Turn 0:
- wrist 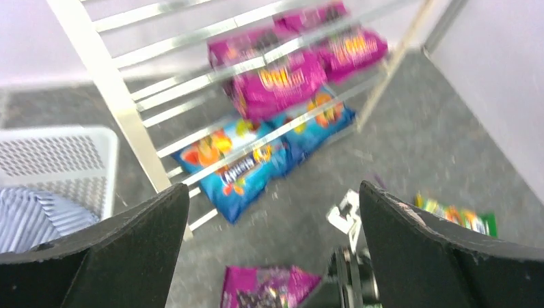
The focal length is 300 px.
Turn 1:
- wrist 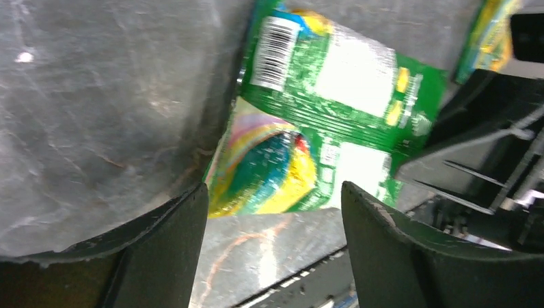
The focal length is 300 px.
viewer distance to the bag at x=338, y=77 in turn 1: 6.7 in.
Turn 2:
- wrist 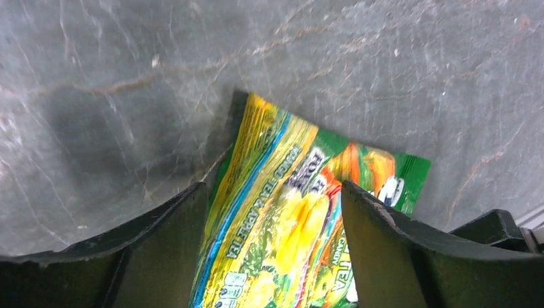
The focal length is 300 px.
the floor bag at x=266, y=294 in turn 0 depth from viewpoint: 16.5 in.
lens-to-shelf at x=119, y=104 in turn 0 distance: 9.0 in.
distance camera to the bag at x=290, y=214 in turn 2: 6.5 in.
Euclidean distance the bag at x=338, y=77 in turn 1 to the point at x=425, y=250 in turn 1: 4.9 in.
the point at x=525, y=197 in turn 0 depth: 25.8 in.
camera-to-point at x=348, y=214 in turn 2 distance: 5.2 in.
